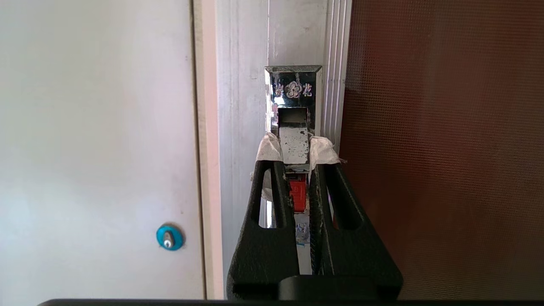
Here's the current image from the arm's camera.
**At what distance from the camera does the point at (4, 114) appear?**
Maybe 16.0 inches.

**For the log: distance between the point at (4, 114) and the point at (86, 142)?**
I'd say 5.3 inches.

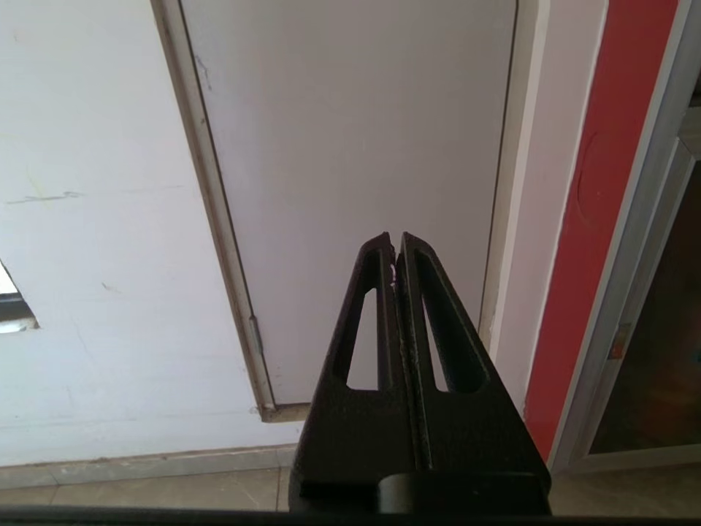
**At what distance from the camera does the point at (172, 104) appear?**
Maybe 30.0 inches.

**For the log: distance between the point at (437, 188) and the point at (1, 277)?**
I'd say 36.2 inches.

